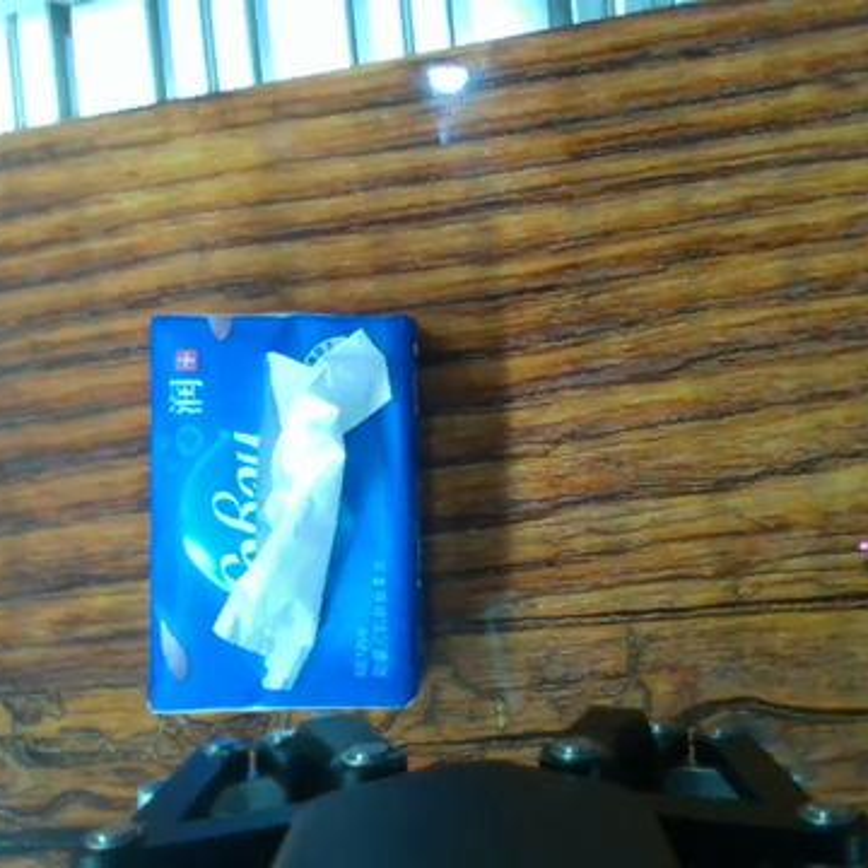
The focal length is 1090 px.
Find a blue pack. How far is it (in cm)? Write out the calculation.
Position in the image: (283, 562)
Edges: (285, 317), (285, 707)
Apparent size = 707 - 317 = 390 px
Real size ≈ 13.9 cm
Depth = focal length · real size / apparent size = 1090 · 13.9 / 390 = 38.8 cm
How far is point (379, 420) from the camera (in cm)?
38.3
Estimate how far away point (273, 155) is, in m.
0.431
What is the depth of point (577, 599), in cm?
42.3
